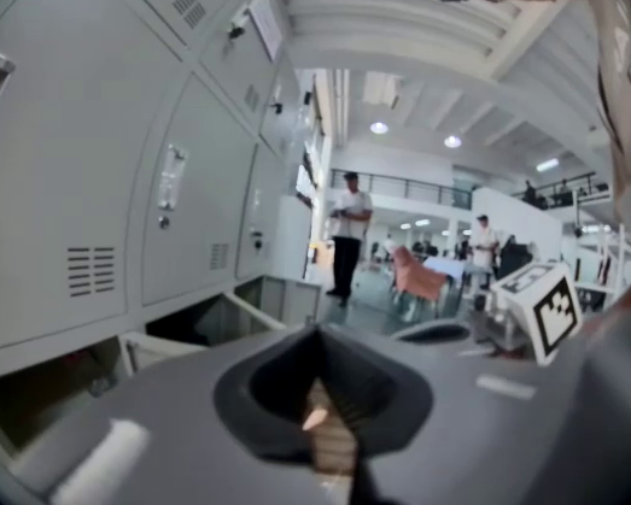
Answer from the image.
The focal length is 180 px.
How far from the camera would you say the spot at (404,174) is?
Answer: 17.7 ft
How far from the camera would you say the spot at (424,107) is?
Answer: 12.2 ft
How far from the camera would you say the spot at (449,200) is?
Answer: 17.3 ft
